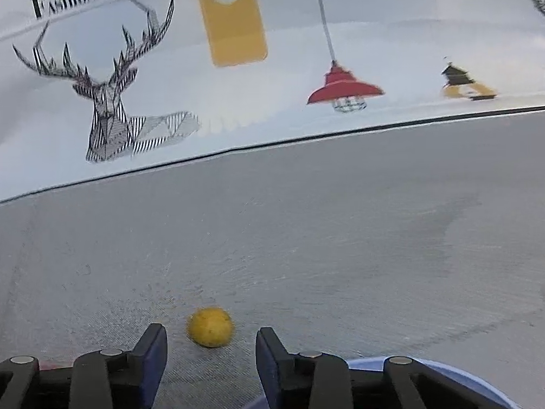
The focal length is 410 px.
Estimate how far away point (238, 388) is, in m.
0.230
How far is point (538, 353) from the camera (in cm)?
18.4
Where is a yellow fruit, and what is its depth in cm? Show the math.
Position in the image: (210, 326)
Opposite edges: (185, 327), (235, 327)
Apparent size = 235 - 185 = 50 px
Real size ≈ 3.2 cm
Distance from the camera = focal length · real size / apparent size = 410 · 3.2 / 50 = 26.2 cm
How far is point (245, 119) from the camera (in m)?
0.394
